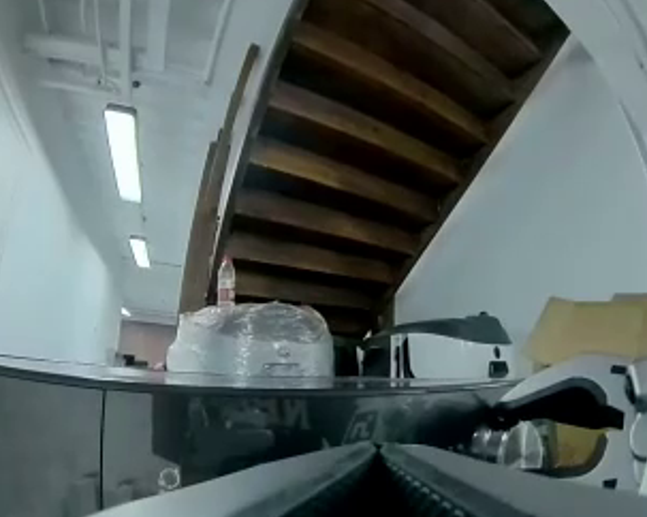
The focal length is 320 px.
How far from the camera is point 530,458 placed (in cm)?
19.6

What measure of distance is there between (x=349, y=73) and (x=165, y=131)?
164.7 centimetres

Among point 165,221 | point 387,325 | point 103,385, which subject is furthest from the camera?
point 165,221

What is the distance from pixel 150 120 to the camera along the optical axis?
221.7 centimetres

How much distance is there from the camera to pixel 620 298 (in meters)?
0.98

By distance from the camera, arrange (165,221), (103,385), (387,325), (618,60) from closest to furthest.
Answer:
(103,385) → (618,60) → (387,325) → (165,221)

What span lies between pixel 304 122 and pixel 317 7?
1.618 feet

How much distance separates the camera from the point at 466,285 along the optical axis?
1.73 metres

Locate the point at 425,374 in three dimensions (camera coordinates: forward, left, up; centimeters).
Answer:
(118.9, -40.5, -46.7)

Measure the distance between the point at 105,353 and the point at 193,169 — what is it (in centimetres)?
283.5

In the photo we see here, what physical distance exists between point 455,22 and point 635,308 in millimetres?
1428

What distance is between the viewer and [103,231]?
11.484 feet

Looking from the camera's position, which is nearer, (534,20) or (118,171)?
(534,20)

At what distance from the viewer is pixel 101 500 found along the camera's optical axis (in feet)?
0.40

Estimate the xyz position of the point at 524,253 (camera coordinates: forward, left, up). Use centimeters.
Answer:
(143.4, -100.6, 4.3)

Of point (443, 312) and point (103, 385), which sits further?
point (443, 312)

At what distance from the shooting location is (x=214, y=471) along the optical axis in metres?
0.14

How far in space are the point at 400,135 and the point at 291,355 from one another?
4.008 feet

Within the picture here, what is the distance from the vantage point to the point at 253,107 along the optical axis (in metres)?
1.32

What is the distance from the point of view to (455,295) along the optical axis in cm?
179.2

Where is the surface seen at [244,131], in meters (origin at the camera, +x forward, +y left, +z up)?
(1.405, 0.357, 0.566)

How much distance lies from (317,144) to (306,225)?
1.416 feet

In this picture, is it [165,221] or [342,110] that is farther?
[165,221]
